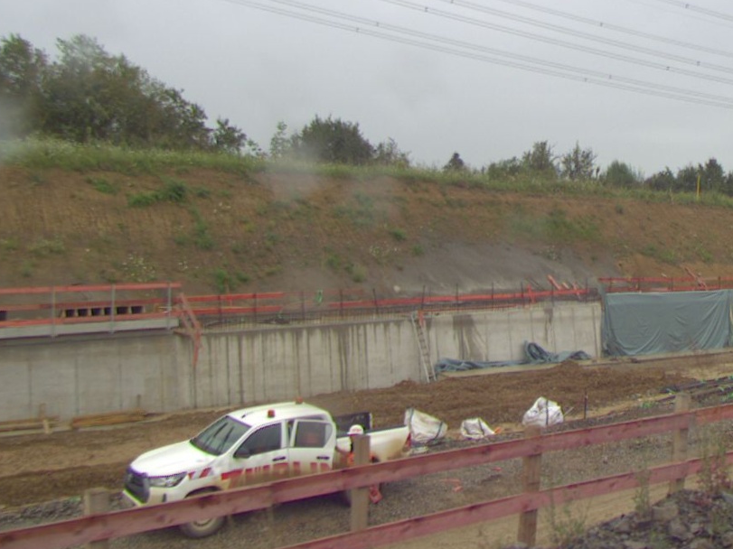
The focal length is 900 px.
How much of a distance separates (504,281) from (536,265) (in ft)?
9.82

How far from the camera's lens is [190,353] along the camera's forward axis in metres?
30.9

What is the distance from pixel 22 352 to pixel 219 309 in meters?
6.37

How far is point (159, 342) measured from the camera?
1199 inches

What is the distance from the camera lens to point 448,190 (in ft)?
152

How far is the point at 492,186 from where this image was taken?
4871cm

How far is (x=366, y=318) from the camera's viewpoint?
34.7 meters

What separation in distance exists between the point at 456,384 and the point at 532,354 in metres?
9.16

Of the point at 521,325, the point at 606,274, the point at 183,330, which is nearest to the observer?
the point at 183,330

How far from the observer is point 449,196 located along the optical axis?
45.9 m

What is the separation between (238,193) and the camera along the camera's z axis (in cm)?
4021

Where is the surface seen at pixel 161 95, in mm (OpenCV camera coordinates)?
(-10885, -9361, 50615)

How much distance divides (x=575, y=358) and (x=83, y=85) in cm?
2907

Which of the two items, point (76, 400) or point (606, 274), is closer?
point (76, 400)

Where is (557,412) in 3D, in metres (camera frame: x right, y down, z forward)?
(5.49, 3.80, 25.22)

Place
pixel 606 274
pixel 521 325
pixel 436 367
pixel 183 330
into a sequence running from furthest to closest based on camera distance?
pixel 606 274, pixel 521 325, pixel 436 367, pixel 183 330

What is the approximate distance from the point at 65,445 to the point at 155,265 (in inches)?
469

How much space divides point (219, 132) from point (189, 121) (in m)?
2.13

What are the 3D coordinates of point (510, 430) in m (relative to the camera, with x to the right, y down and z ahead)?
(4.05, 4.18, 24.75)

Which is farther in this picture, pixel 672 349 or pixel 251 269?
pixel 672 349

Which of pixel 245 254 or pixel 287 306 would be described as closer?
pixel 287 306

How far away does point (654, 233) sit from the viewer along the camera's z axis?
51.0 m

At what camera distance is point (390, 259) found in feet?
130
